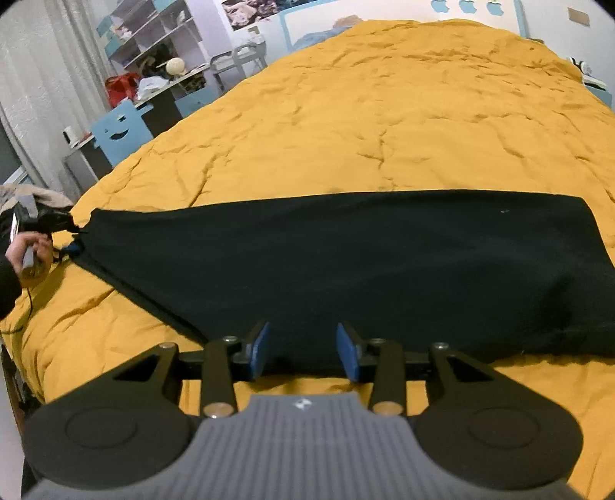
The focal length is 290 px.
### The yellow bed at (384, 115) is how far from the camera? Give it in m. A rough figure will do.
0.53

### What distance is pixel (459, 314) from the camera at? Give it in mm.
186

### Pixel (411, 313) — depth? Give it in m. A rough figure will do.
0.20

